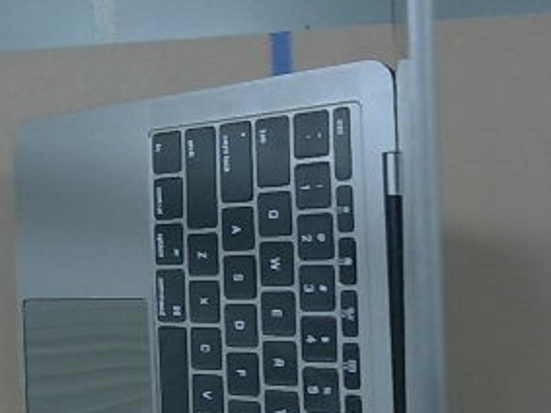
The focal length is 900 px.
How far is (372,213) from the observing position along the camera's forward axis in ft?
1.03

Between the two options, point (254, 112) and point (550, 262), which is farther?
point (550, 262)

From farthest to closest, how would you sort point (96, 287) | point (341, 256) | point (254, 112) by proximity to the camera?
point (96, 287)
point (254, 112)
point (341, 256)

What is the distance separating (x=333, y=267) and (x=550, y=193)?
163mm

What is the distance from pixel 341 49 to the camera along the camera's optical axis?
458 mm

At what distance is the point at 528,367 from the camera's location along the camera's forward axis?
436 millimetres

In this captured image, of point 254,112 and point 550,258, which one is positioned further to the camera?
point 550,258

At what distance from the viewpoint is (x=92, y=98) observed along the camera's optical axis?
47.3 cm

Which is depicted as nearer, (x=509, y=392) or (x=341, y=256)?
(x=341, y=256)

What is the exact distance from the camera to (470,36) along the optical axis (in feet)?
1.48

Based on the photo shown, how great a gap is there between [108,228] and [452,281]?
0.17 m

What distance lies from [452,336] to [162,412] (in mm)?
147

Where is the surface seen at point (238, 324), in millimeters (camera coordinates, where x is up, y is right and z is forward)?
(-47, -15, 362)

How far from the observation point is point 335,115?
0.33 meters

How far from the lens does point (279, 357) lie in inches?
13.66

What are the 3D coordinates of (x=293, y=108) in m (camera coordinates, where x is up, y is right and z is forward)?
(0.037, 0.007, 0.342)

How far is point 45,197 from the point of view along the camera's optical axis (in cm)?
45.1

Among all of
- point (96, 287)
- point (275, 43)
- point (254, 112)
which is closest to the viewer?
point (254, 112)

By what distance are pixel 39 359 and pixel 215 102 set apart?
6.41 inches

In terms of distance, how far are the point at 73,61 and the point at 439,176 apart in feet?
0.64

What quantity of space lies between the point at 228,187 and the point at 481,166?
0.14 meters

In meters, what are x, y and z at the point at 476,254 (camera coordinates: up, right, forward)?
(-0.024, 0.100, 0.443)

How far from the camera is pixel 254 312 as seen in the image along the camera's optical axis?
0.36 meters
